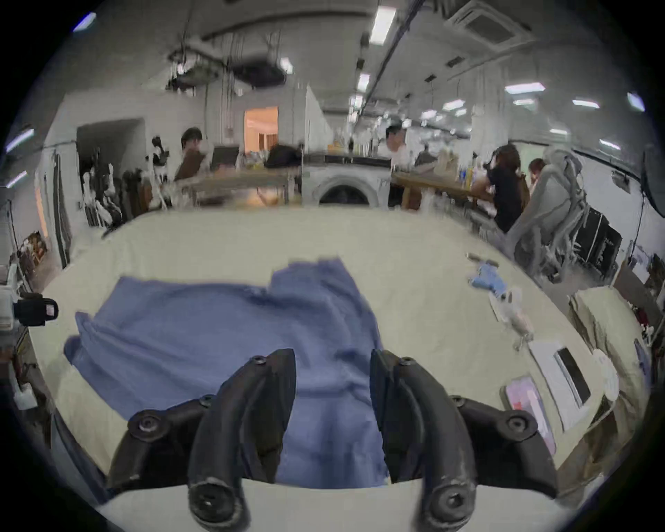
<question>how far away is the surface at 182,382 from the camera in this shot
(Unit: inches)</question>
<answer>~7.2 inches</answer>
<question>how far away is the surface at 425,132 from the camera in this shot
(Unit: inches)</question>
<answer>~227.8 inches</answer>
<question>how far away is the surface at 254,259 from the camera in this shot
(Unit: inches)</question>
<answer>~18.6 inches</answer>
<question>how far away is the surface at 352,121 from the camera in this shot
(Unit: inches)</question>
<answer>~241.1 inches</answer>
<question>how far away is the surface at 384,245 from the camera in this shot
(Unit: inches)</question>
<answer>~22.8 inches</answer>
